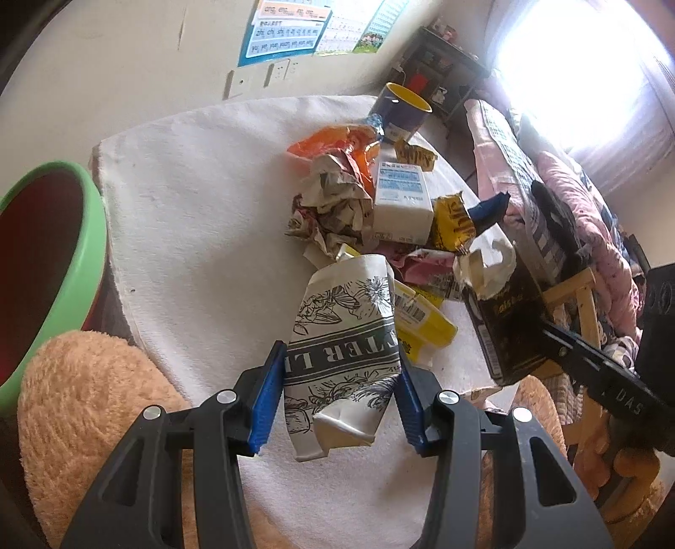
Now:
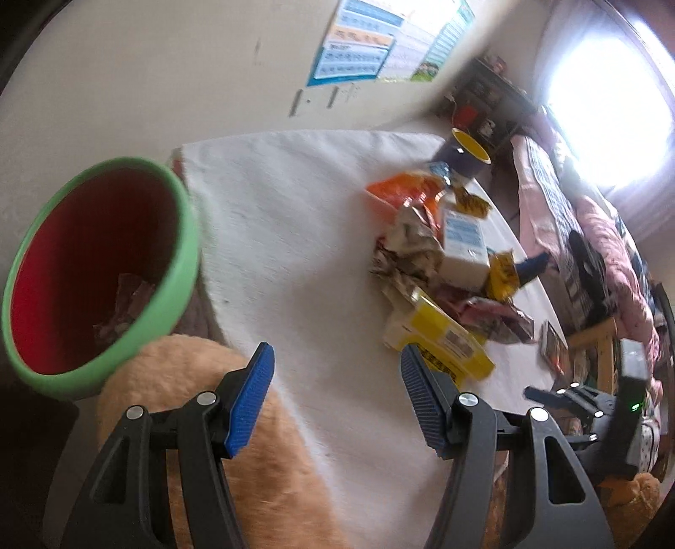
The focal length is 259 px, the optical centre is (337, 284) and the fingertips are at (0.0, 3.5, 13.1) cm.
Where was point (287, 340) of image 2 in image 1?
[196, 325]
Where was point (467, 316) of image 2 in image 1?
[413, 273]
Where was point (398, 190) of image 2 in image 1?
[321, 145]
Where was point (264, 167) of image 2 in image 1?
[175, 146]
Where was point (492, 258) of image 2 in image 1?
[437, 203]
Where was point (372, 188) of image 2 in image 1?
[293, 149]
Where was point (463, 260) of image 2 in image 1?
[398, 207]
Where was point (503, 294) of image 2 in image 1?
[456, 243]
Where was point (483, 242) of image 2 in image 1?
[425, 188]
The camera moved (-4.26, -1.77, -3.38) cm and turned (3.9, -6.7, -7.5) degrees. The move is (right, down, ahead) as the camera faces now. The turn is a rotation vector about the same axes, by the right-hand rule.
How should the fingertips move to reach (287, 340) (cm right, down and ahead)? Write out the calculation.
In image 1: (196, 325)
Lens distortion: too large to triangulate
Depth ~ 20.4 cm
Right of the camera ~ -4.1 cm
Down from the camera ~ 4.5 cm
Offset = (right, down, depth) - fingertips = (-4.1, 4.5, 20.4) - (0.0, 3.5, 13.1) = (-4.1, 1.0, 7.3) cm
Between the fingers? no
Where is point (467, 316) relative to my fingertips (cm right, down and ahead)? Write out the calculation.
In image 1: (413, 273)
Lens distortion: too large to triangulate
Depth ~ 23.1 cm
Right of the camera ~ 12.7 cm
Down from the camera ~ 3.1 cm
Offset = (right, down, depth) - fingertips = (12.7, 3.1, 23.1) - (0.0, 3.5, 13.1) = (12.7, -0.4, 10.0) cm
Between the fingers? no
